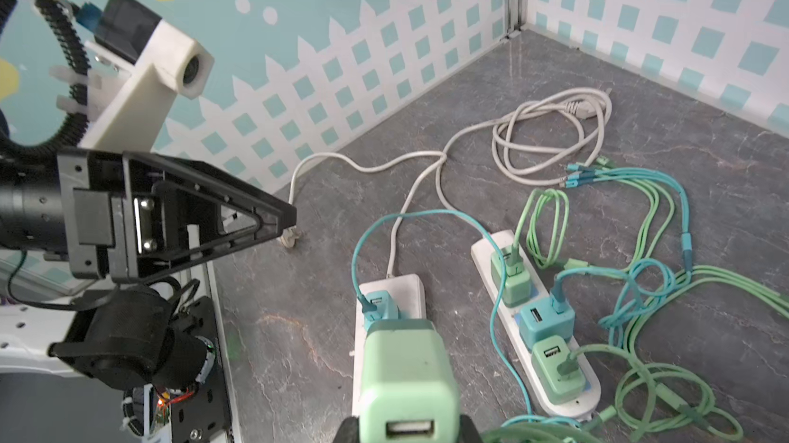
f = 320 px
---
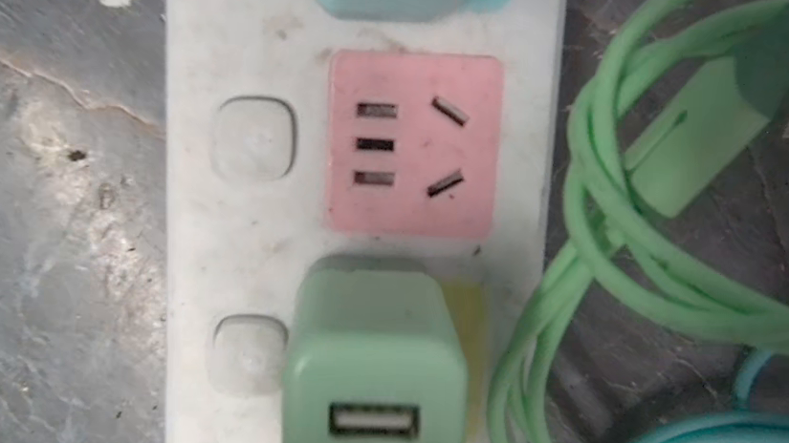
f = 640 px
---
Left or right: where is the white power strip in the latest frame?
left

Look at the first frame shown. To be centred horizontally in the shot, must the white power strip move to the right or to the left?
left

